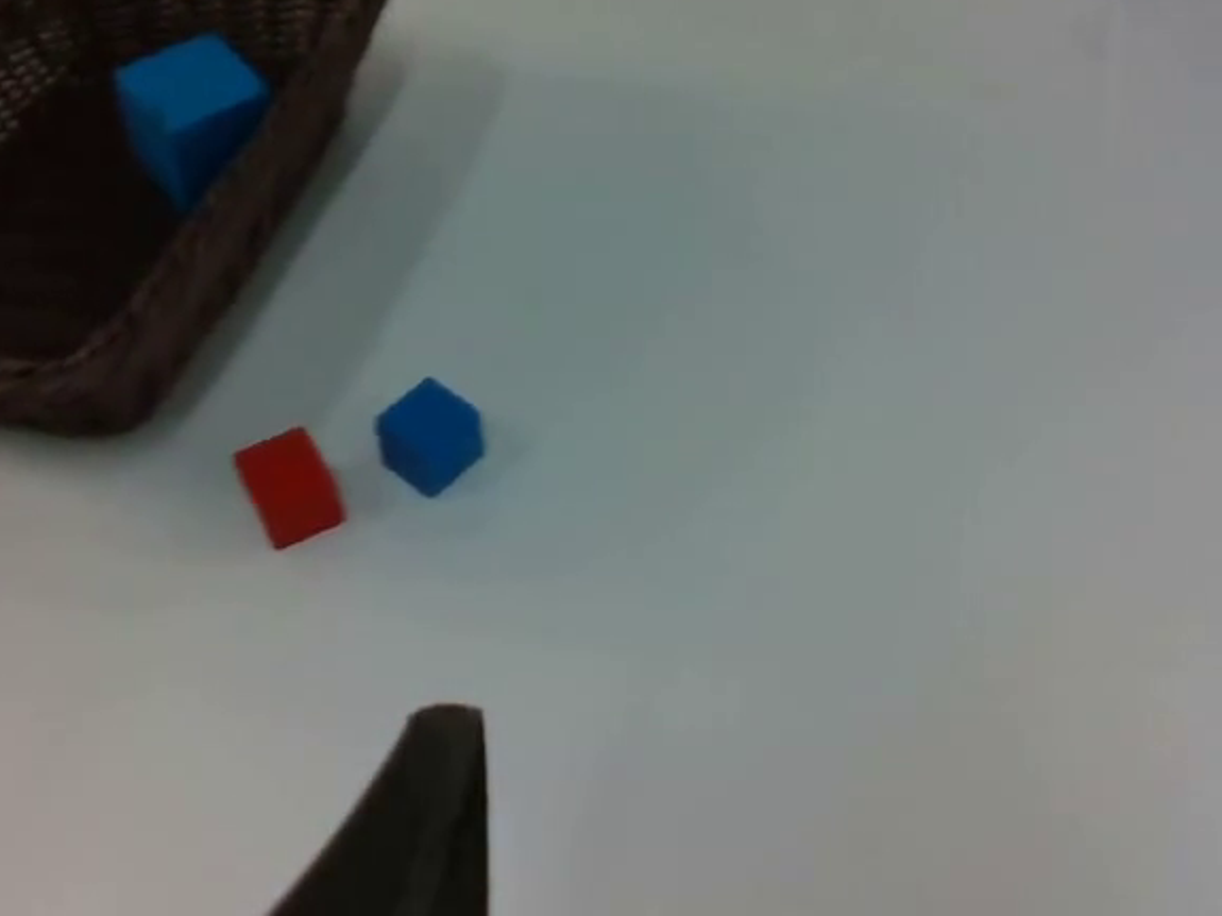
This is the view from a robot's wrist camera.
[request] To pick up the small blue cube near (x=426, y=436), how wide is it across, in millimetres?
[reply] 40 mm
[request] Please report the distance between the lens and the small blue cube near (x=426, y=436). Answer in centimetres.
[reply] 47.6 cm
